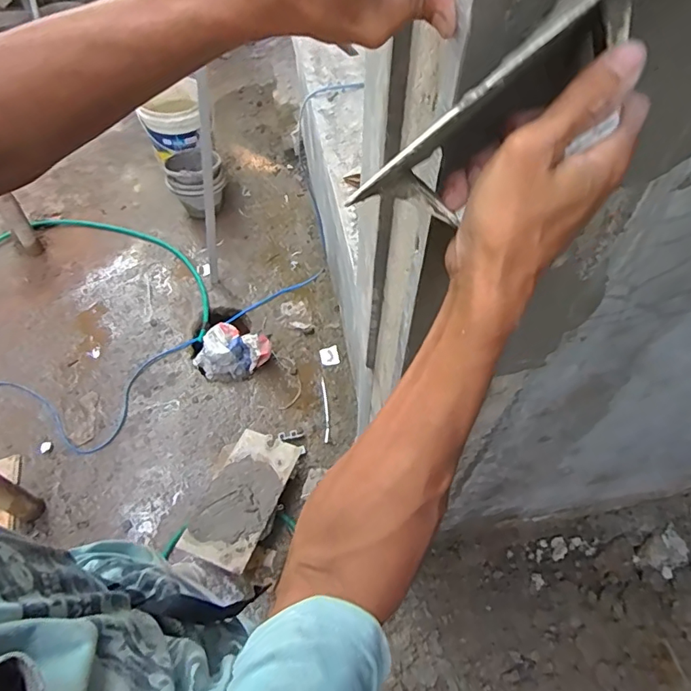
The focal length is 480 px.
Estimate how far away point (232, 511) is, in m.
1.367
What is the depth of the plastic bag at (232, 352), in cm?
174.1
